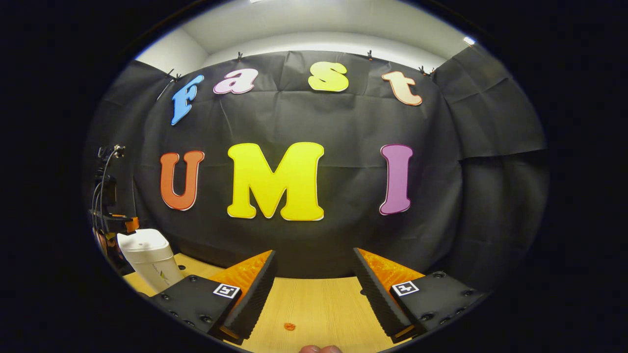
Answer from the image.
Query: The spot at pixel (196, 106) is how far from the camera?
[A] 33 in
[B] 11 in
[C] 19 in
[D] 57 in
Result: C
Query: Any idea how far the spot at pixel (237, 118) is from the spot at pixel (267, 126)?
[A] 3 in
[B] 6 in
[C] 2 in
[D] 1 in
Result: B
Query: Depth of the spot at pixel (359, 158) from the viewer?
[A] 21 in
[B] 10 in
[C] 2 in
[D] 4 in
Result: A
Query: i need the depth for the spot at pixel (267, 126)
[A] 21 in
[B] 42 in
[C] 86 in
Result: A
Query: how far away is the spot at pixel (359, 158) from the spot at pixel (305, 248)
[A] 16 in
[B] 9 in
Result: A
